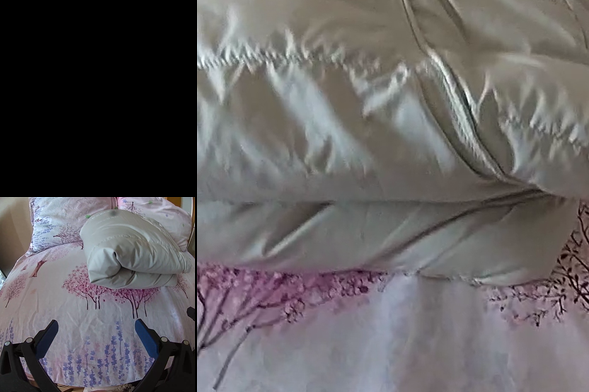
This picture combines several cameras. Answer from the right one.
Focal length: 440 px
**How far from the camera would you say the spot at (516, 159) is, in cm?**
It's about 13.3 centimetres away.

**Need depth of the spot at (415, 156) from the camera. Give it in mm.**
Roughly 135 millimetres.

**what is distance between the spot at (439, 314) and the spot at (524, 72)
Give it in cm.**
Just about 11.3 centimetres.

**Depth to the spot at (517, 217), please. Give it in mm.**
169 millimetres or so.

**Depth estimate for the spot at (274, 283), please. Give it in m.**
Close to 0.231 metres.

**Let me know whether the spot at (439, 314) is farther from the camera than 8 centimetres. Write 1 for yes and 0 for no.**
1

